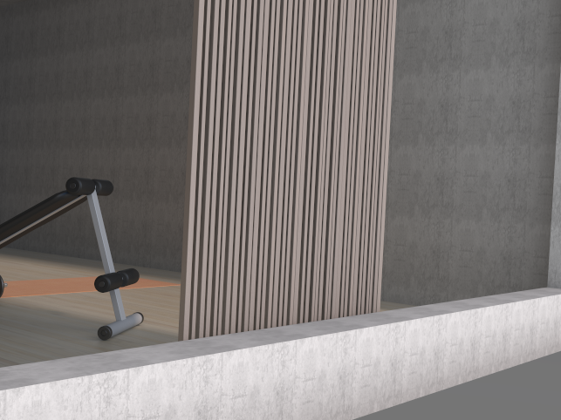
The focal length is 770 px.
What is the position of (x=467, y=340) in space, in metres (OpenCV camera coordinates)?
(0.79, 0.55, 3.31)

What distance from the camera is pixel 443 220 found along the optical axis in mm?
5311

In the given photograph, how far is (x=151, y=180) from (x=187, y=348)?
517 centimetres

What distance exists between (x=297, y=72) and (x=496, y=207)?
2.82m

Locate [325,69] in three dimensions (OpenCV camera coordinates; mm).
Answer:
(161, -501, 2770)

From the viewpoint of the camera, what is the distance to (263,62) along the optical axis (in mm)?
2513

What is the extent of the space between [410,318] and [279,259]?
2.14 ft

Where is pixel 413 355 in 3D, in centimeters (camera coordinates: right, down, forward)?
(51, 56, 295)

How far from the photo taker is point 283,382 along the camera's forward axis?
2.33 m

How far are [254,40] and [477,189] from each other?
10.0 ft

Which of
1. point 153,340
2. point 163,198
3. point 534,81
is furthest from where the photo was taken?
point 163,198

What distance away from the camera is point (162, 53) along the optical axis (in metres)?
7.11

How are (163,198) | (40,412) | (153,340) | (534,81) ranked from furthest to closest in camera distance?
1. (163,198)
2. (534,81)
3. (153,340)
4. (40,412)

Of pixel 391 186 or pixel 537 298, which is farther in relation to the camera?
pixel 391 186

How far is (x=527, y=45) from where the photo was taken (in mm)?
4982

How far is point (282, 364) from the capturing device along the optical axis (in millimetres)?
2321

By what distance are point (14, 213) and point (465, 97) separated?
5.45 meters

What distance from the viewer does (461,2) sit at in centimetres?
527

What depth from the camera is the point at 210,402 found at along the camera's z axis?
6.84 feet

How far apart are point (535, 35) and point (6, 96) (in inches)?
238

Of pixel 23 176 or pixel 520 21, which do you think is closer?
pixel 520 21

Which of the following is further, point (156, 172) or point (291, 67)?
point (156, 172)

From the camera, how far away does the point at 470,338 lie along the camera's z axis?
3.34 meters
